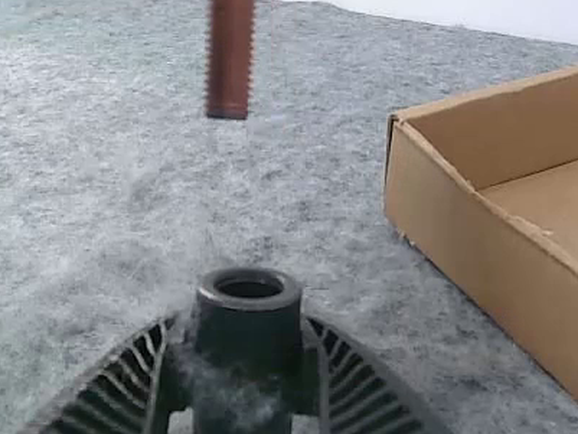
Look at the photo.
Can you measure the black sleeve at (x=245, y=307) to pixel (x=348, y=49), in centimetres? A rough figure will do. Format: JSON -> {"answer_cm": 31}
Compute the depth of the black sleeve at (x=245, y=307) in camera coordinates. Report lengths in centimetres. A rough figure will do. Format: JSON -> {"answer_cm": 11}
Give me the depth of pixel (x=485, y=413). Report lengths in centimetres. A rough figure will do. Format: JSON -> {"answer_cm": 17}
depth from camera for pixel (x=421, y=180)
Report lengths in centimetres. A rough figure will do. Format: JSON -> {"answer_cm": 21}
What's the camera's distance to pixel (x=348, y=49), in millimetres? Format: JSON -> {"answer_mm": 394}
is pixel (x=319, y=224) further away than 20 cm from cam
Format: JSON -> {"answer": true}
